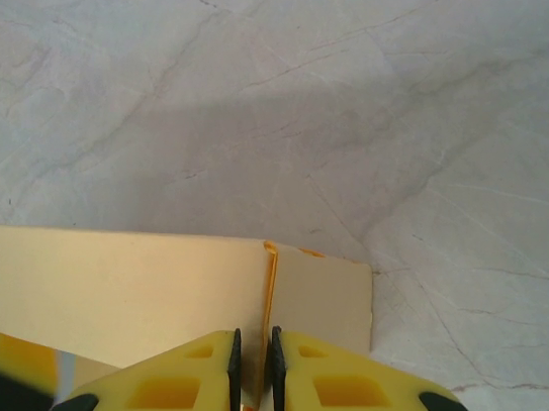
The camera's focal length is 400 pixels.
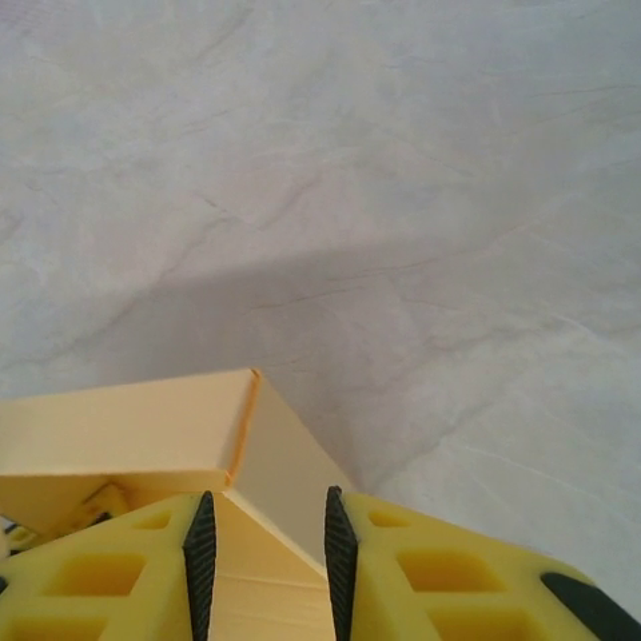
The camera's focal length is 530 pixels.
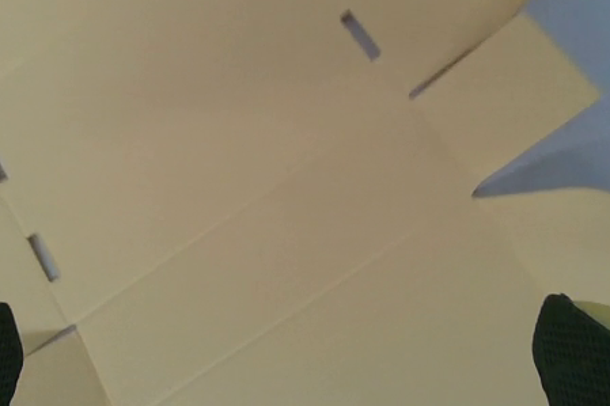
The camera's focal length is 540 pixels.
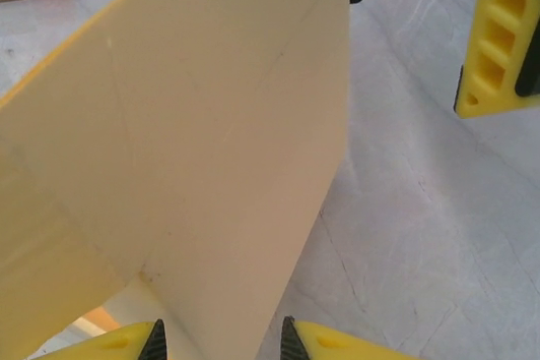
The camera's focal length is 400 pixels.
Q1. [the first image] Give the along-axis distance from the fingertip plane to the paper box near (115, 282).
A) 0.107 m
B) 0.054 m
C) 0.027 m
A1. C) 0.027 m

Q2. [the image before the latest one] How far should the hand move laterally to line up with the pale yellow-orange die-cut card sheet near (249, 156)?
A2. 0.009 m left

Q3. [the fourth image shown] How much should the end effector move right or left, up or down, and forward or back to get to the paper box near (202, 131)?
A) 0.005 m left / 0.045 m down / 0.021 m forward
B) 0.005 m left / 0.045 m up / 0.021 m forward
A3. B) 0.005 m left / 0.045 m up / 0.021 m forward

